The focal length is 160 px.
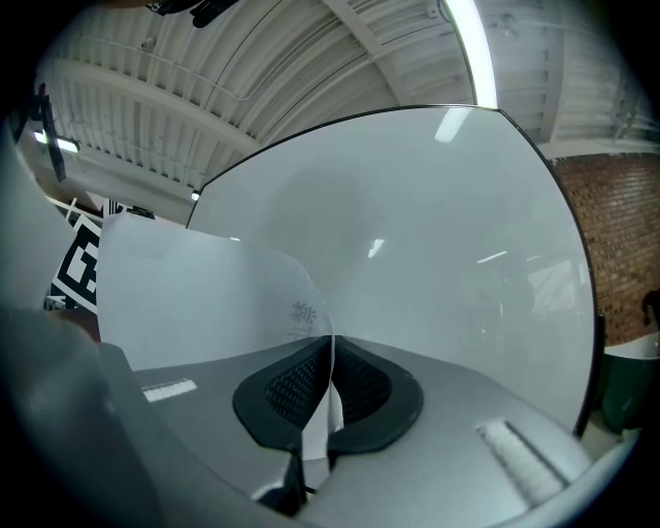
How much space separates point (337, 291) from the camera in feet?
0.784

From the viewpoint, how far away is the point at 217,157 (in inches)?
63.34

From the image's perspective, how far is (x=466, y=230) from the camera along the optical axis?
18.3 cm

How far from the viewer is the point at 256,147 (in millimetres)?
1484

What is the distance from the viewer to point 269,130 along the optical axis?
4.418 ft

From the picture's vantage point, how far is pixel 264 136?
141.3cm

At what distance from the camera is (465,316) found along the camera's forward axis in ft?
0.525

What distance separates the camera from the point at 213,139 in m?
1.348
